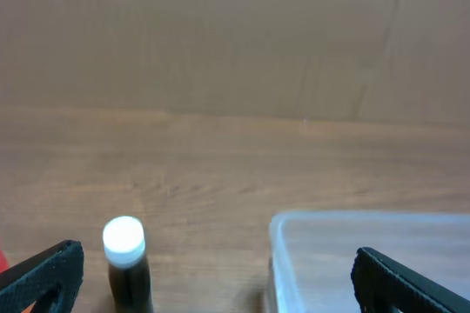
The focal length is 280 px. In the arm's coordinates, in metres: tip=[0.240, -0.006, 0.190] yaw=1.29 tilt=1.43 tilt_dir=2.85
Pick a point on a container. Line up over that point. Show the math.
Container: pixel (440, 243)
Going straight down, the gripper lands: below the picture
Error right in the picture ≈ 0.243 m
Error up in the picture ≈ 0.126 m
Picture right, in the arm's axes = (cos(yaw), sin(yaw)) = (cos(1.29), sin(1.29)) = (0.277, 0.961)
Picture up, in the arm's axes = (-sin(yaw), cos(yaw)) = (-0.961, 0.277)
Move = error right × picture right + error up × picture up = 0.243 × (0.277, 0.961) + 0.126 × (-0.961, 0.277) = (-0.054, 0.268) m
Goal = tip + move = (0.240, -0.006) + (-0.054, 0.268) = (0.186, 0.262) m
Distance to move = √((-0.054)² + 0.268²) = 0.273 m
Lined up to begin with (within 0.02 m)? 0.273 ≥ 0.02, so no
